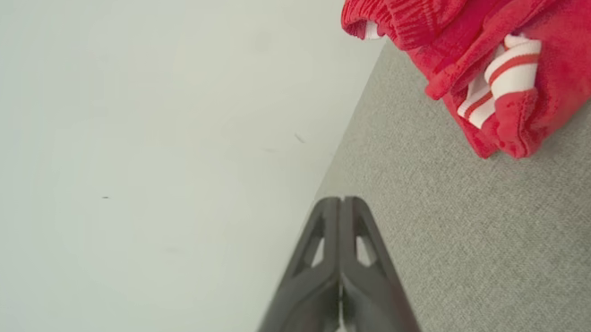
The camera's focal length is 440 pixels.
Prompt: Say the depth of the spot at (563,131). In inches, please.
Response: I'd say 6in.

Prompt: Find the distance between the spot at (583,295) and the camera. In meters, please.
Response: It's roughly 0.14m from the lens.

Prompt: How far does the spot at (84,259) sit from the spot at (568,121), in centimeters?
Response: Estimated: 74cm.

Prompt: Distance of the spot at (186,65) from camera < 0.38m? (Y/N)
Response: N

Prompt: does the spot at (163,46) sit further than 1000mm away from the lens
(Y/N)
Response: N

